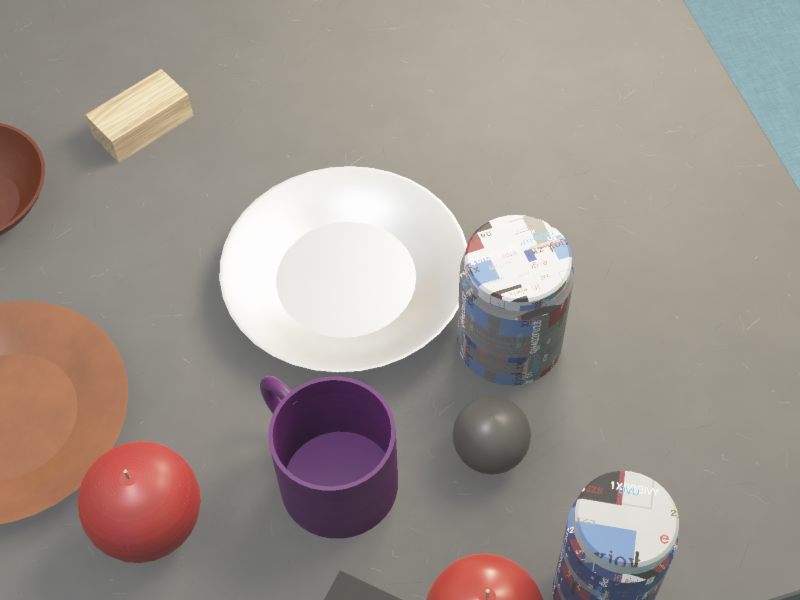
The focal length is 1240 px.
From the viewpoint of this photo, the block at 139,115 is 42.2 inches away.
The camera is separated from the plate at 343,269 by 39.7 inches.
The distance between the lens and the mug at 332,452 is 36.2 inches.
